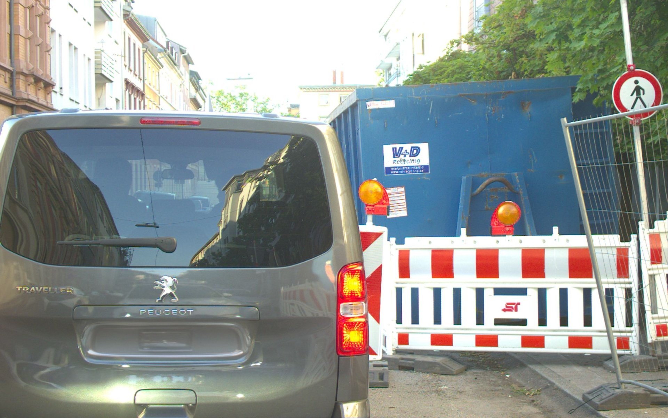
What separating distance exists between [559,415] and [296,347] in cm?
420

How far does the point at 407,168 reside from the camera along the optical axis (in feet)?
38.4

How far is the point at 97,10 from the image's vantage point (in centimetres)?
4730

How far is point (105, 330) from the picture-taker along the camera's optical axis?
16.2 feet

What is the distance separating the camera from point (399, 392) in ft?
30.8

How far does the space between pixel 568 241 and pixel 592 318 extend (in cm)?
79

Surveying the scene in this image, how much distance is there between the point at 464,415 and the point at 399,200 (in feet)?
11.8

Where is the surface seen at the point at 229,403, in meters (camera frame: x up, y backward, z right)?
(-0.83, -5.03, -0.43)

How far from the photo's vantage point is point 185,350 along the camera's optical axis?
16.6 feet

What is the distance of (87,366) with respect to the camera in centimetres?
490

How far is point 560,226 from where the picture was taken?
38.7ft

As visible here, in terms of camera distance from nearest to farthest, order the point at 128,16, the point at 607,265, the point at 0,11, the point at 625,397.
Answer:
the point at 625,397, the point at 607,265, the point at 0,11, the point at 128,16

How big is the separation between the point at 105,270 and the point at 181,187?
47cm

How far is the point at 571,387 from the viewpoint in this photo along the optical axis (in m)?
9.34

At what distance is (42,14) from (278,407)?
32146 millimetres

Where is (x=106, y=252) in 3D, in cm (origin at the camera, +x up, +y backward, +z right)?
(-20, -501, -95)

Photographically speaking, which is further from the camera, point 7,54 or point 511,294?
point 7,54

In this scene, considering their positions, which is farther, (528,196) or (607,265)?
(528,196)

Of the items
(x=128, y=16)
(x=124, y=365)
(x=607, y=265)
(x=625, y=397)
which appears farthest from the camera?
(x=128, y=16)

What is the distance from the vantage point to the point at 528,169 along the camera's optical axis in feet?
38.6

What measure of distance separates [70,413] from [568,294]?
772 cm

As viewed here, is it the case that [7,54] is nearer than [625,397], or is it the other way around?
[625,397]

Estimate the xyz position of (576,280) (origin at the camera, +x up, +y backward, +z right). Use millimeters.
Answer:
(-626, -9922, 2039)
